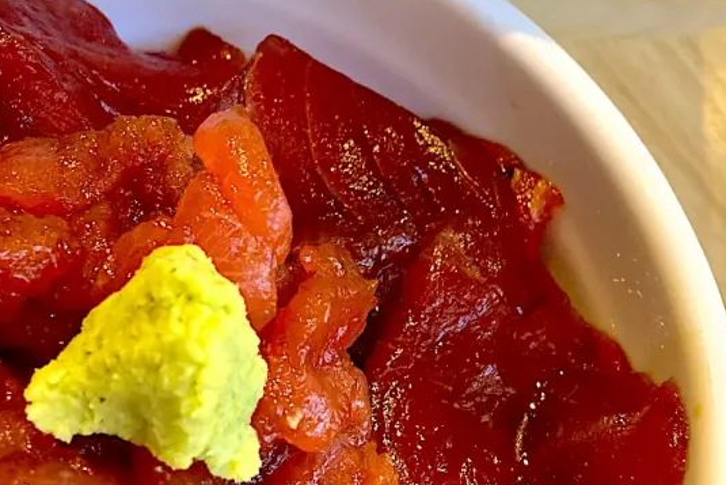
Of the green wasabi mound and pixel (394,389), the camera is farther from pixel (394,389).
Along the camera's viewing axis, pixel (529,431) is 274 mm out.
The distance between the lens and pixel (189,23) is 307 mm.
